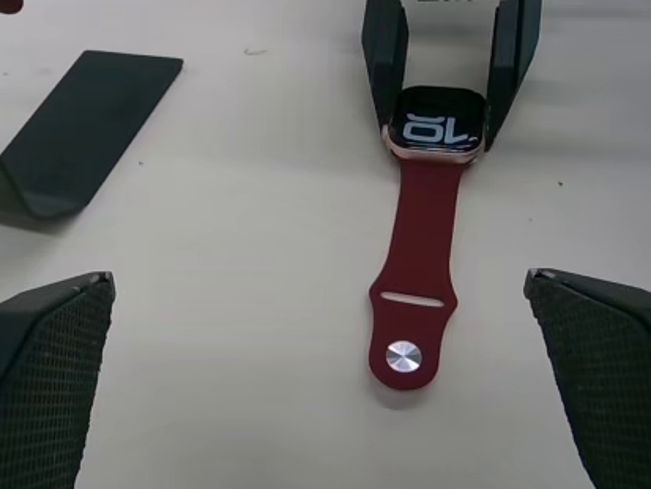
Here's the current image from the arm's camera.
[request] How much greater is the camera distance to pixel (333,287) than to pixel (32,451), in inches?
[reply] 6.4 inches
[request] How far back from the lens is pixel (100,332), in inches?
[reply] 3.8 inches
[request] Along the viewing direction, how far away is pixel (44,474), in inches?
[reply] 2.8 inches
[request] Work out which of pixel (159,73) and pixel (596,393) is closer to the camera.
[reply] Pixel (596,393)
[request] Is pixel (612,368) less than 2 inches out from the lens?
[reply] No
[request] Find the real distance, not the image one, between pixel (596,393) and pixel (159,73). (in inches)
[reply] 11.0 inches
